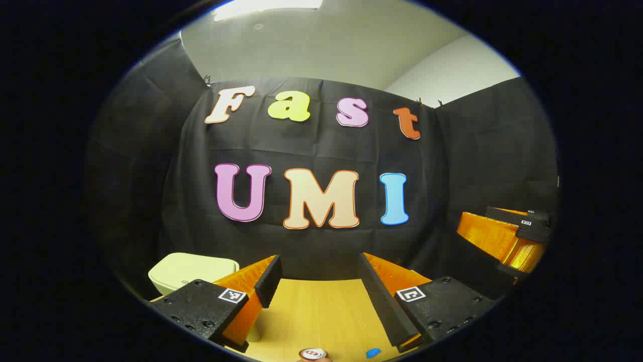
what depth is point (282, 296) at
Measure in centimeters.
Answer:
Approximately 48.9 centimeters.
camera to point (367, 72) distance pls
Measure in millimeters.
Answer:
The depth is 1666 millimeters.
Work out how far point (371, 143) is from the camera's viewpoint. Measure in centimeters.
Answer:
Around 79.9 centimeters.
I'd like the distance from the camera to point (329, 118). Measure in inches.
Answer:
Its depth is about 31.7 inches.
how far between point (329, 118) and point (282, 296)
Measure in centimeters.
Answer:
roughly 99.6 centimeters
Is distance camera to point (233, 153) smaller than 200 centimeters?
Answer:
Yep
